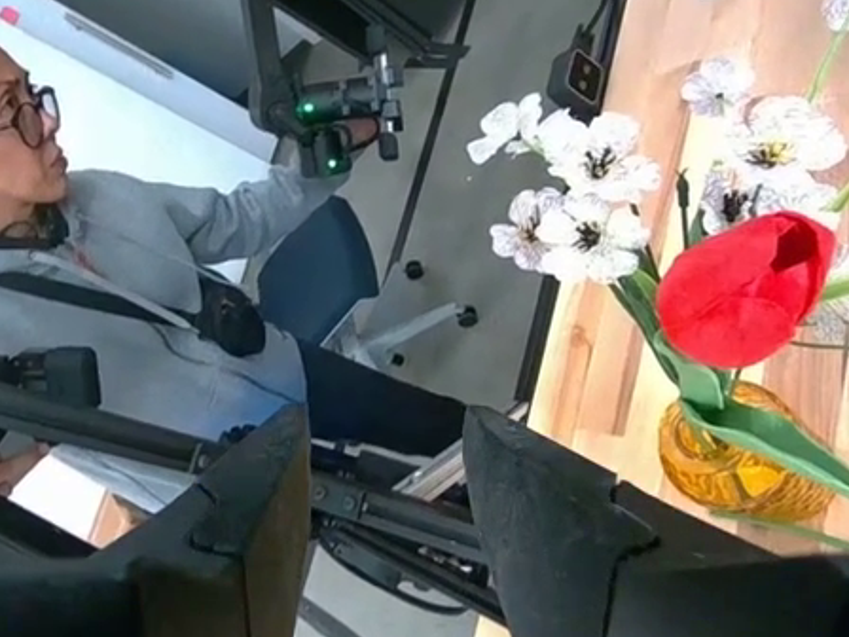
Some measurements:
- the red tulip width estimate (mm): 28
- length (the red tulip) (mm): 40
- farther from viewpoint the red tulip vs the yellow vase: yellow vase
